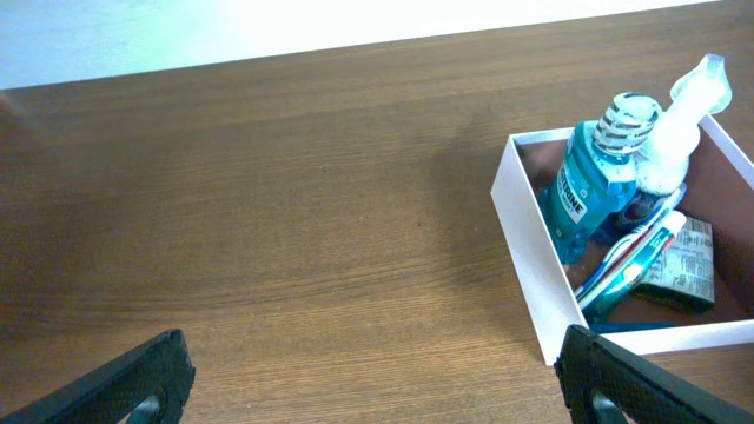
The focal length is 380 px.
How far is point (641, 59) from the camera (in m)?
0.55
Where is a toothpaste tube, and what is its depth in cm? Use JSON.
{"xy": [601, 298], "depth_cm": 33.5}
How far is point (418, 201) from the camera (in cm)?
43.4
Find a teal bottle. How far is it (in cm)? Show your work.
Position in the image: (590, 192)
Edge pixels: (564, 158), (633, 194)
Apparent size = √((633 - 564)² + (194 - 158)²) = 78 px
Physical size ≈ 5.8 cm
Distance = focal length × physical size / apparent size = 380 × 5.8 / 78 = 28.3 cm
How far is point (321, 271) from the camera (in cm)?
39.3
